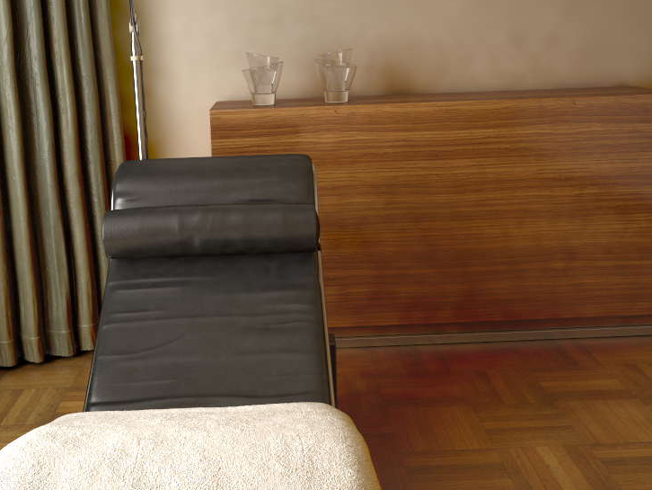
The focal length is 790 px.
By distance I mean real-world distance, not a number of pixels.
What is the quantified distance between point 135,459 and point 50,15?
194cm

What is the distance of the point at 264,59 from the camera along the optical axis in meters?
2.79

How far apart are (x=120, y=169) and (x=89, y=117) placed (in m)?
0.69

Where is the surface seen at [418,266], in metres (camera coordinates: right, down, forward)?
(0.33, 0.08, 2.91)

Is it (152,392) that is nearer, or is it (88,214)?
(152,392)

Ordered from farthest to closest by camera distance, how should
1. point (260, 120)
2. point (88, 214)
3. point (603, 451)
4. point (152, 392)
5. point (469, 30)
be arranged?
point (469, 30)
point (88, 214)
point (260, 120)
point (603, 451)
point (152, 392)

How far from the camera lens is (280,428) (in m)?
1.33

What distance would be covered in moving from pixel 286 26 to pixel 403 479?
5.88 ft

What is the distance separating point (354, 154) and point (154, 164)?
2.65 feet

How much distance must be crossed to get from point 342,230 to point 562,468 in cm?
109

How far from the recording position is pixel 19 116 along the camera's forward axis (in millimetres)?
2633

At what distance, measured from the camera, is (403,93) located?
3189mm

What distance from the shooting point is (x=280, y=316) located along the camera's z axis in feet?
6.58

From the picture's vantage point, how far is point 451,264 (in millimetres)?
2921

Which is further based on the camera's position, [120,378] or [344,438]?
[120,378]

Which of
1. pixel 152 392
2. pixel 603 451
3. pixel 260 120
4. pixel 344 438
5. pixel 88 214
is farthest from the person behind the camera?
pixel 88 214

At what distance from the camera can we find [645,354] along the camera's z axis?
288 cm

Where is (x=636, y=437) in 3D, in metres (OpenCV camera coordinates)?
(0.87, 0.54, 2.32)

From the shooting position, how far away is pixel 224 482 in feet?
3.86

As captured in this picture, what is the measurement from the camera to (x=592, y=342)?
3004 mm

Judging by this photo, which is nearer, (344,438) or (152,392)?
(344,438)

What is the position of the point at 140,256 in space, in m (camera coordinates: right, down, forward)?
(-0.49, 0.03, 2.08)

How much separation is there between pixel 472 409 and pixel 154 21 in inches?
73.3
